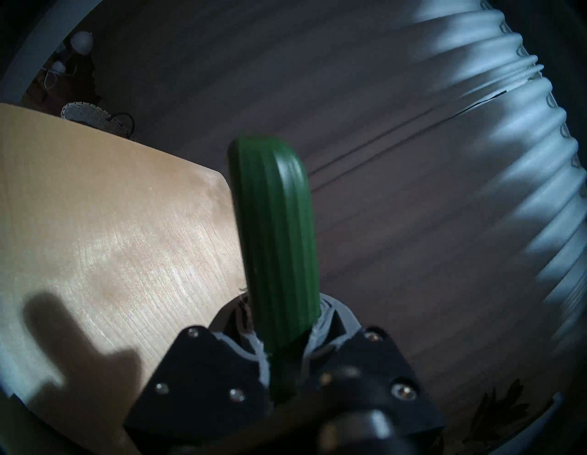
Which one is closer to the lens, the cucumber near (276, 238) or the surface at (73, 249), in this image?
the cucumber near (276, 238)
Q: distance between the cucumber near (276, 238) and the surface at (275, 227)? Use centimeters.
about 0.4 cm
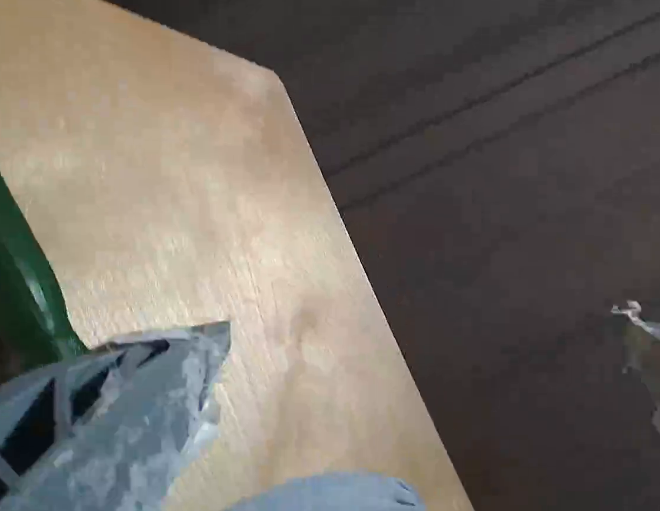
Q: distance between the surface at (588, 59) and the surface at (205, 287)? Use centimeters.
about 100.8 cm
